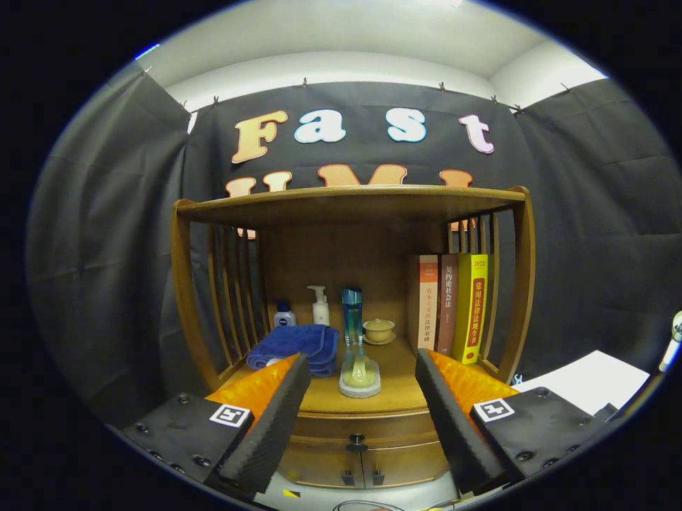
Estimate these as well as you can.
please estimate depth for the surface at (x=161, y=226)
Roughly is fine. 83 centimeters.
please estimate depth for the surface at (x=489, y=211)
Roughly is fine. 40 centimeters.
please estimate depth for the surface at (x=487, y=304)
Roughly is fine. 41 centimeters.
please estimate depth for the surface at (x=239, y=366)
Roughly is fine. 45 centimeters.
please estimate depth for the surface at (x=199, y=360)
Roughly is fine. 32 centimeters.
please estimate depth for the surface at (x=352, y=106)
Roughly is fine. 99 centimeters.
